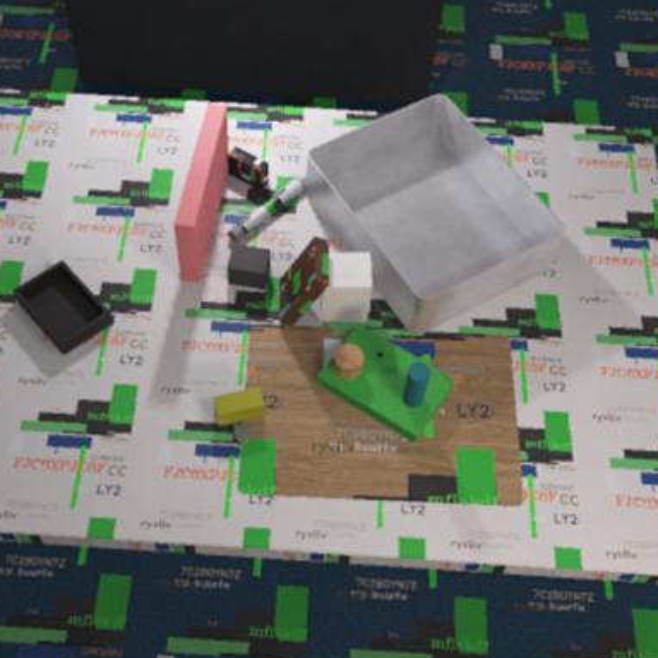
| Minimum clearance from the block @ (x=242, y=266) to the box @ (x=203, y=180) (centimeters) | 3.5 |
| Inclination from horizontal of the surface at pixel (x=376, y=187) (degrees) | 0 |
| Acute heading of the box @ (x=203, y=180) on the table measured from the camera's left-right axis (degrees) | 82 |
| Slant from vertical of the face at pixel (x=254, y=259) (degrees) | 90 |
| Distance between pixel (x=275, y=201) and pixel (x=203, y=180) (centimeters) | 13.8 |
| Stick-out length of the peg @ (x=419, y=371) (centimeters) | 6.2 |
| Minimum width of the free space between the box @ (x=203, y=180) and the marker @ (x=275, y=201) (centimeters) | 2.1 |
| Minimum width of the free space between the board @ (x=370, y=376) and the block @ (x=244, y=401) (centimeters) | 7.1 |
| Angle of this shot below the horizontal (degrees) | 57 |
